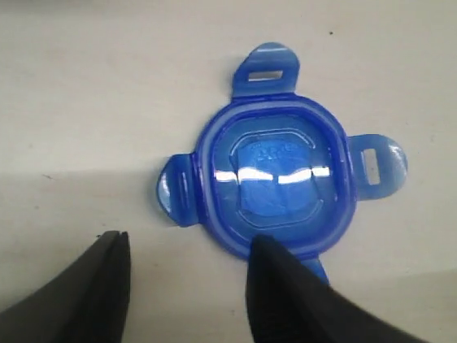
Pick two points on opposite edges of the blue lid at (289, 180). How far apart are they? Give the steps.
Actual size ~ 9.0 cm
Opposite edges: (211, 119), (348, 226)
Size in pixels = sqrt((348 - 211)**2 + (226 - 119)**2) = 174 px
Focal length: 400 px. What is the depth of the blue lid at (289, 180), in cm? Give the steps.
Distance = focal length * actual size / size in pixels = 400 * 9.0 / 174 = 20.7 cm
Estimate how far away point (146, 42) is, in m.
0.199
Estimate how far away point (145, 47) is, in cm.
19.8
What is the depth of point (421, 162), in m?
0.228
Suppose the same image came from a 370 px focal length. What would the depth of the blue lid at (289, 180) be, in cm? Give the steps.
Distance = focal length * actual size / size in pixels = 370 * 9.0 / 174 = 19.1 cm
